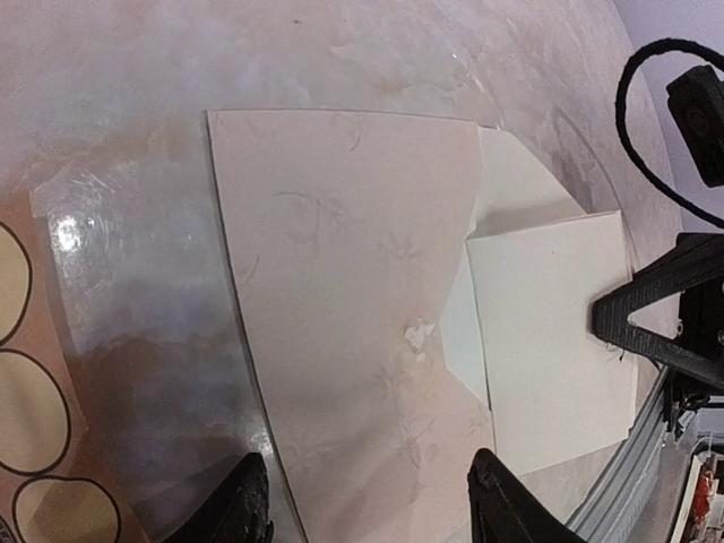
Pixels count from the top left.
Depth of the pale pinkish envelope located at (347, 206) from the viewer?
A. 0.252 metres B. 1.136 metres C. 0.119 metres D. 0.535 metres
C. 0.119 metres
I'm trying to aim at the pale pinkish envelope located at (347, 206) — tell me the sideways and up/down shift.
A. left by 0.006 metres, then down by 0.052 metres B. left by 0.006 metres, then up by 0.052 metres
B. left by 0.006 metres, then up by 0.052 metres
